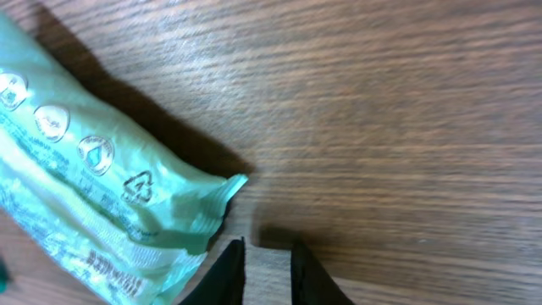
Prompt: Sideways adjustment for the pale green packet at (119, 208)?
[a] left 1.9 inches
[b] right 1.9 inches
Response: [a] left 1.9 inches

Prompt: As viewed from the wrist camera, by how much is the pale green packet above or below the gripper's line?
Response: Up 0.7 inches.

